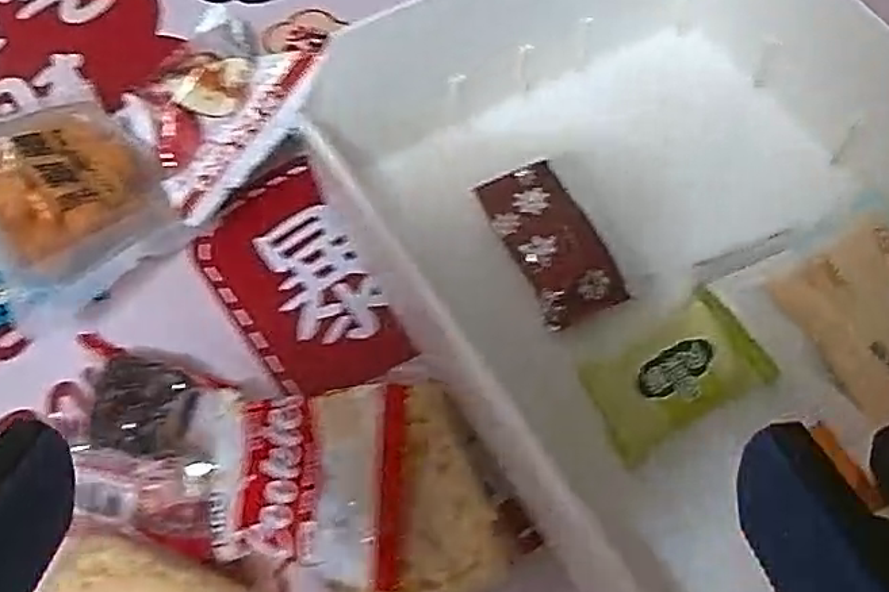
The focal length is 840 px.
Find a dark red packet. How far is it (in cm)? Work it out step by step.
Location: (540, 225)
Edges: (516, 263), (590, 221)
Apparent size = √((590 - 516)² + (263 - 221)²) = 85 px
Physical size ≈ 3.8 cm
Depth = focal length · physical size / apparent size = 840 · 3.8 / 85 = 37.6 cm
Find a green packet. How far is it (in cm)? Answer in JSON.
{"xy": [698, 358], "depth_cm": 32.0}
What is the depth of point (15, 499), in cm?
9.1
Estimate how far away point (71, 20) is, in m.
0.483
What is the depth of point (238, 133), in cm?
36.0
